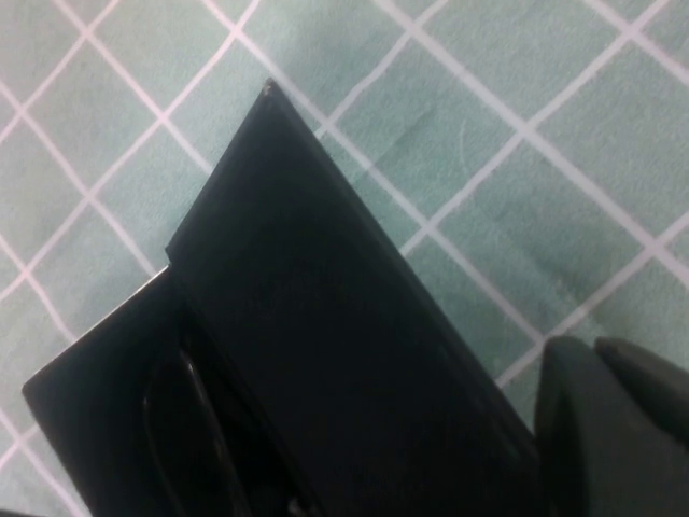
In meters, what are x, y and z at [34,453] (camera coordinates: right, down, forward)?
(-0.116, 0.069, 0.249)

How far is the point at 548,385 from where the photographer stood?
114 millimetres

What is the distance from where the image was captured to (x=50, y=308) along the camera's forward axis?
0.254 m

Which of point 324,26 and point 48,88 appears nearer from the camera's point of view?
point 324,26

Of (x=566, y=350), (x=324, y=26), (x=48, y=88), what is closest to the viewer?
(x=566, y=350)

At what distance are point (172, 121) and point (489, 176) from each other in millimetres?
119

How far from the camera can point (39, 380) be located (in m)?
0.204

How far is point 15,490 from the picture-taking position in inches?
9.87

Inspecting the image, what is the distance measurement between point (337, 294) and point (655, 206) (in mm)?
102

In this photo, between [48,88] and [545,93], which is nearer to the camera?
[545,93]

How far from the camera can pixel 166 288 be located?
0.193 m

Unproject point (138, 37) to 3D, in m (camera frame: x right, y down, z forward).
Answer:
(-0.079, -0.091, 0.254)

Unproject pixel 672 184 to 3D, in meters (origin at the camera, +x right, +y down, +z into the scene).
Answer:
(0.096, -0.026, 0.192)

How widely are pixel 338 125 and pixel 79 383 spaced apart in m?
0.118

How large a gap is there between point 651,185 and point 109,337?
167 millimetres

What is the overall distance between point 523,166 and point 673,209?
44 millimetres

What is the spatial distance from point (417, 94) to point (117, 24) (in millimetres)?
125

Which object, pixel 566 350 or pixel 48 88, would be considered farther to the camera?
pixel 48 88

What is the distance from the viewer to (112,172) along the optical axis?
0.251 metres

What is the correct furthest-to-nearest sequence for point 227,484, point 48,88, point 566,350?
point 48,88 > point 227,484 > point 566,350

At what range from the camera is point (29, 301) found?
10.13 inches

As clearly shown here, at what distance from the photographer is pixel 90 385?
0.650ft

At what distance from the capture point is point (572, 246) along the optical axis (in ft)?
0.653
